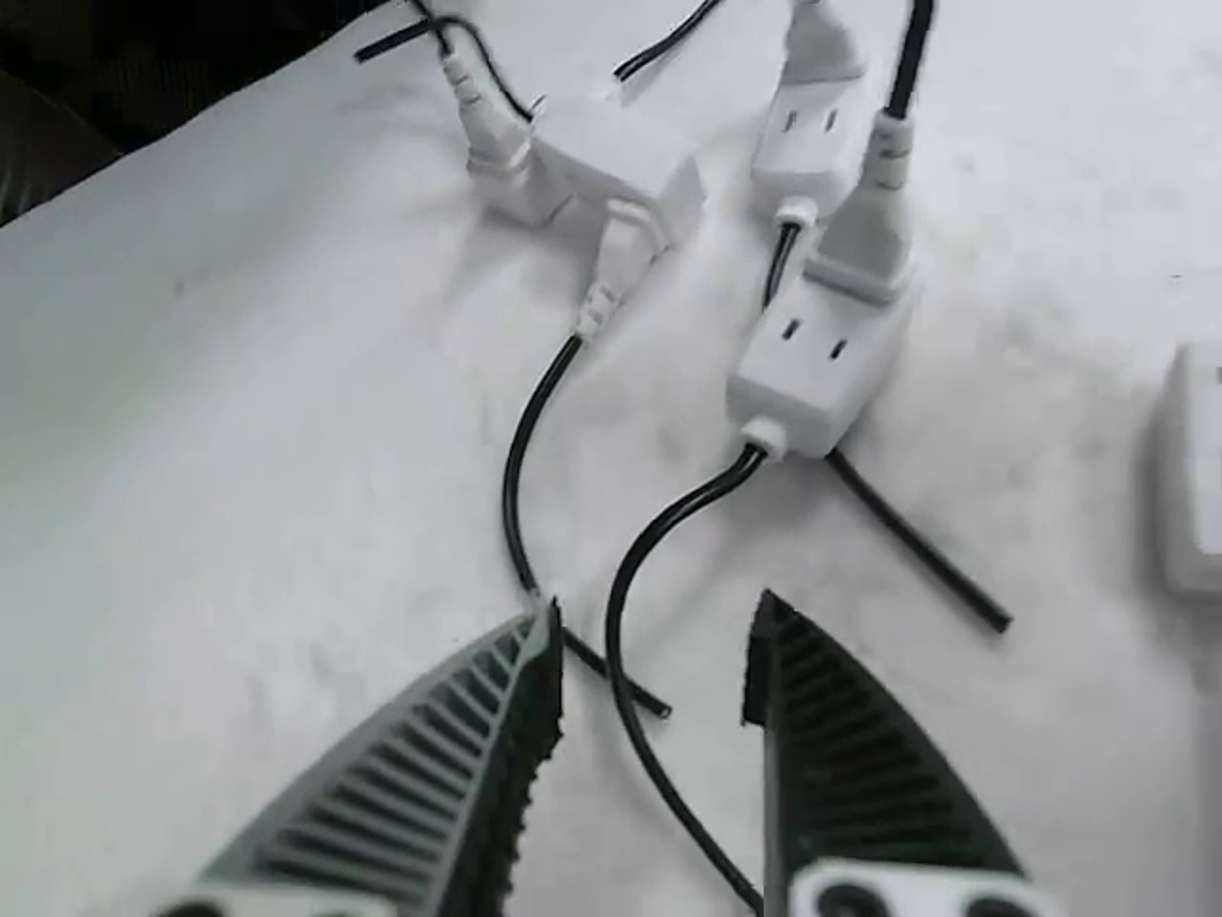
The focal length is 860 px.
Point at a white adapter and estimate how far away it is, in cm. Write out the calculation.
Location: (1190, 411)
Endpoints: (1188, 344), (1188, 593)
Span in pixels = 593 - 344 = 249 px
Real span ≈ 5.2 cm
Depth = focal length * real span / span in pixels = 860 * 5.2 / 249 = 18.0 cm
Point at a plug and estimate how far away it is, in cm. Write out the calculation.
Location: (510, 176)
Endpoints: (443, 70), (545, 222)
Span in pixels = sqrt((545 - 443)^2 + (222 - 70)^2) = 183 px
Real span ≈ 5.4 cm
Depth = focal length * real span / span in pixels = 860 * 5.4 / 183 = 25.4 cm
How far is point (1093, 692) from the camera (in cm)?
16.7
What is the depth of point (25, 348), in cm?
36.6
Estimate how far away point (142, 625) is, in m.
0.26
